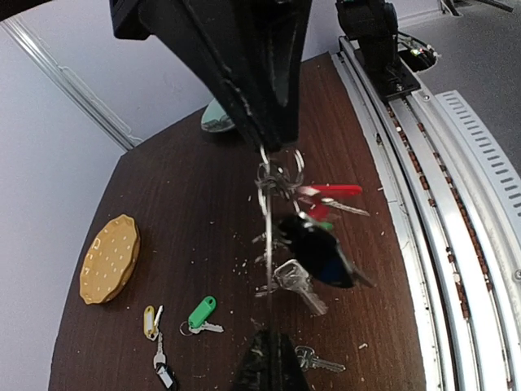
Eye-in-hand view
- On the screen, to get to the green tag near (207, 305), which vertical direction does the black-tagged key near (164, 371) need to take?
= up
- So in this frame, is the black-tagged key off to the left or the right of the gripper?
= left
- Quick check: is the end effector to the right of the green tag? Return a boolean.
= true
